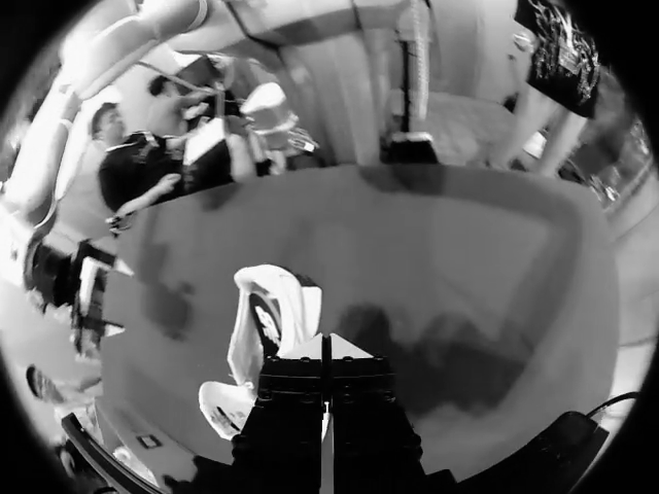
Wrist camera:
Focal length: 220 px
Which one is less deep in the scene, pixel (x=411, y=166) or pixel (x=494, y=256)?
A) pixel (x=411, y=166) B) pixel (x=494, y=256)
B
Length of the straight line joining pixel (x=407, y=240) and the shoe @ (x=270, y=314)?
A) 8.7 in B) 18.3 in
A
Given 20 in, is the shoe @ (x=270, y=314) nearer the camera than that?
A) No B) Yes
B
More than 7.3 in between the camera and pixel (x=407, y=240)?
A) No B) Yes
B
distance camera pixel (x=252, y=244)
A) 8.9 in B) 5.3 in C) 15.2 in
C
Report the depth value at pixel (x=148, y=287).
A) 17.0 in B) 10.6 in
A
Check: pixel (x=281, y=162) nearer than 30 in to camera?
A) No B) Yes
A
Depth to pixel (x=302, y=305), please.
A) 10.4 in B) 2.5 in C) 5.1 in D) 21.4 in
A
